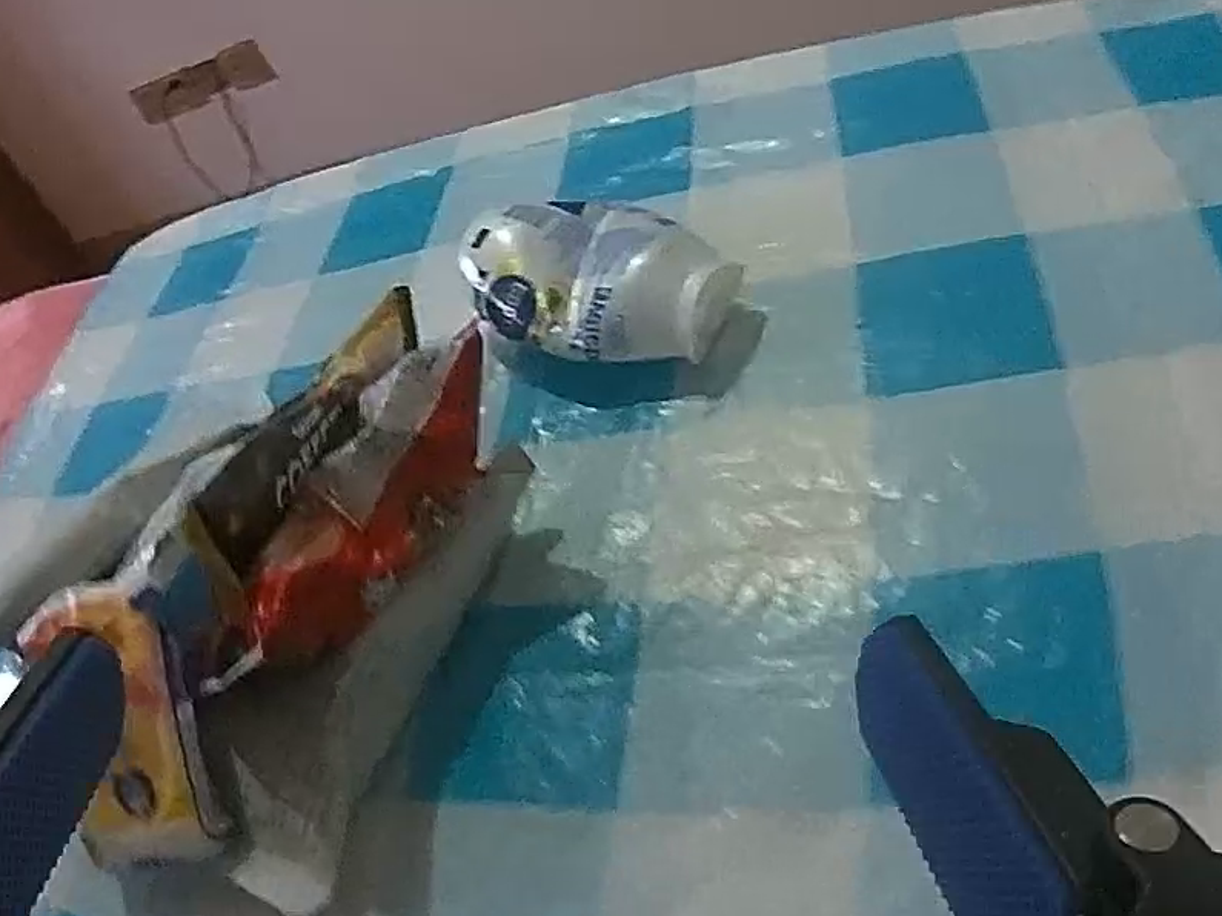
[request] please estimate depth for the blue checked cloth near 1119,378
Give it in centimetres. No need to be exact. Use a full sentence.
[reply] The depth of the blue checked cloth near 1119,378 is 21 centimetres.
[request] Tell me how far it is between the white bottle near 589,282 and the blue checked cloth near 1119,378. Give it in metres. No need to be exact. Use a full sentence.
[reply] distance from the white bottle near 589,282 to the blue checked cloth near 1119,378 is roughly 0.16 metres
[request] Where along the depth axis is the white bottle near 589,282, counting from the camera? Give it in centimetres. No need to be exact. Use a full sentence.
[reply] The camera sees the white bottle near 589,282 at a depth of 29 centimetres.
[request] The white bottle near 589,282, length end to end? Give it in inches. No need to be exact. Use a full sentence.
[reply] End to end, the white bottle near 589,282 spans about 3 inches.
